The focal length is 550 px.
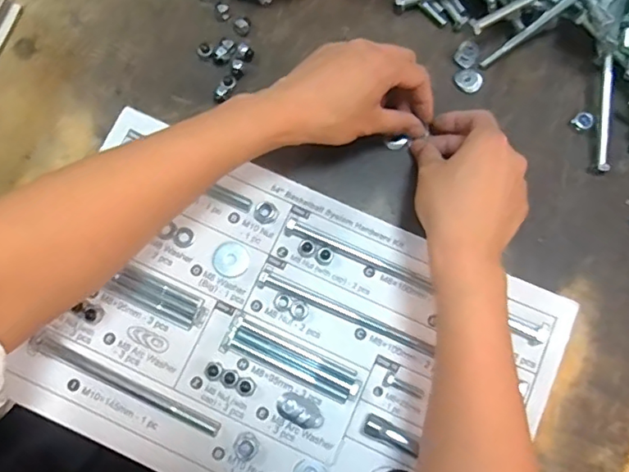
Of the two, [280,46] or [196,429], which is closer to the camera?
[196,429]

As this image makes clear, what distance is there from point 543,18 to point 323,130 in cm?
21.7

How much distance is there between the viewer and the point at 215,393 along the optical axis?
1.362ft

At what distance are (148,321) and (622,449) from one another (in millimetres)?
369

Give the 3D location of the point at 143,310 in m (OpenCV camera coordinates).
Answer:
(-0.133, 0.058, 0.429)

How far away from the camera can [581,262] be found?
0.44 m

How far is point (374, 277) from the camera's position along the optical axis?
0.43m

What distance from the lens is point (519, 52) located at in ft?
1.58

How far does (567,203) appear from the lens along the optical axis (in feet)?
1.49

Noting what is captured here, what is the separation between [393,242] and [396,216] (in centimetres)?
2.2

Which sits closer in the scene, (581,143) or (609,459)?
(609,459)

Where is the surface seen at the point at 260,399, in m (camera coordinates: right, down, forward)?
(-0.040, 0.122, 0.415)

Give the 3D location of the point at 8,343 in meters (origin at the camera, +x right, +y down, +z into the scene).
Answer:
(-0.179, 0.063, 0.324)

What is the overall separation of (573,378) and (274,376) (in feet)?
0.74

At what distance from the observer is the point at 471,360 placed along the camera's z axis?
33.5 centimetres

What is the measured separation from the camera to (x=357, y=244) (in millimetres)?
441

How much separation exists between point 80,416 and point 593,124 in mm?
470

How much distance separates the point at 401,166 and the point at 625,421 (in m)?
0.26

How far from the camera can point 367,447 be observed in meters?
0.40

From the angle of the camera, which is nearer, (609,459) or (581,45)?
(609,459)

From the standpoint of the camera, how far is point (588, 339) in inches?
16.84
